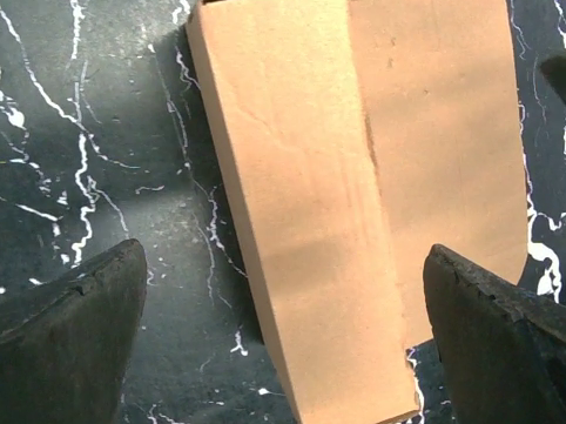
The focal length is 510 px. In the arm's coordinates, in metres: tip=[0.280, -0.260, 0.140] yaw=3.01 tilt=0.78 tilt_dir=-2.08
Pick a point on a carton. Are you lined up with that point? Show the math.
Carton: pixel (375, 52)
Where the gripper would land if it went straight down: (251, 224)
Gap right in the picture ≈ 0.097 m
Gap up in the picture ≈ 0.071 m
Picture right, in the arm's axes = (cos(yaw), sin(yaw)) = (cos(3.01), sin(3.01)) = (-0.991, 0.131)
Picture up, in the arm's axes = (-sin(yaw), cos(yaw)) = (-0.131, -0.991)
Move = gap right * picture right + gap up * picture up = 0.097 * (-0.991, 0.131) + 0.071 * (-0.131, -0.991) = (-0.105, -0.058) m
New position = tip + move = (0.280, -0.260) + (-0.105, -0.058) = (0.175, -0.318) m
Length of the move = sqrt((-0.105)^2 + (-0.058)^2) = 0.120 m
Lined up (within 0.02 m)? 0.120 >= 0.02, so no
